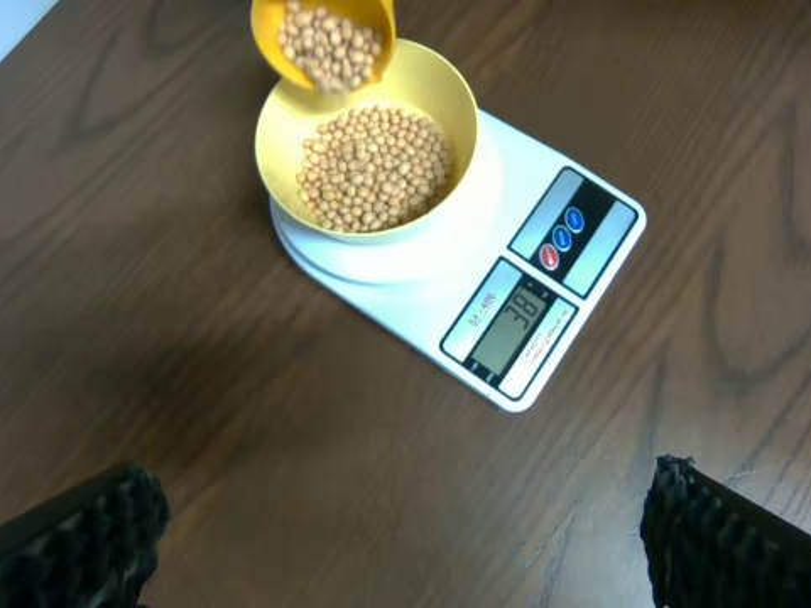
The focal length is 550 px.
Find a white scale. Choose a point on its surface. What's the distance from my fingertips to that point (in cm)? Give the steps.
Where the fingertips would meet: pixel (402, 500), depth: about 9.5 cm
White scale: pixel (484, 289), depth: about 31.9 cm
Ahead = object depth - fingertip depth = 31.9 - 9.5 = 22.4 cm
Right of the fingertips: about 4.5 cm
Down from the fingertips: about -4.3 cm
Distance = sqrt(ahead^2 + right^2 + down^2) = sqrt(22.4^2 + 4.5^2 + (-4.3)^2) = 23.2 cm
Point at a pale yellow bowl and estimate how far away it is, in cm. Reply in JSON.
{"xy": [421, 86], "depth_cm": 31.6}
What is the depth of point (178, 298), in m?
0.356
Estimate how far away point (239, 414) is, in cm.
32.9
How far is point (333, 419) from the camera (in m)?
0.324
